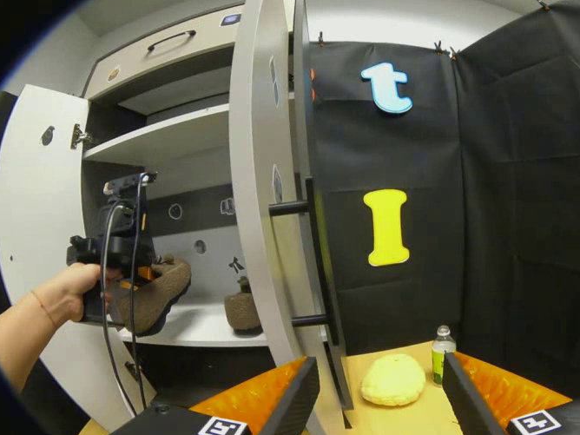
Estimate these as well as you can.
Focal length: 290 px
- From this vantage point, how far off is point [572, 265]?
- 45.5 centimetres
- I want to know how far point [431, 338] is from the camera.
- 102.0 centimetres
- Estimate how far from the lens point [478, 330] is.
- 88.4 centimetres
- what is distance of point [566, 346] to the camera
- 42.9 centimetres
- I need the actual distance from point [572, 265] to point [566, 346], not the on-screen one.
- 30.7 centimetres
- What depth would a depth sensor at the camera report for point [395, 260]?
- 102.2 centimetres
- How far from the camera would you say point [504, 307] is?
- 74.4 centimetres
- For this image, determine the depth of point [478, 104].
- 83.1 centimetres
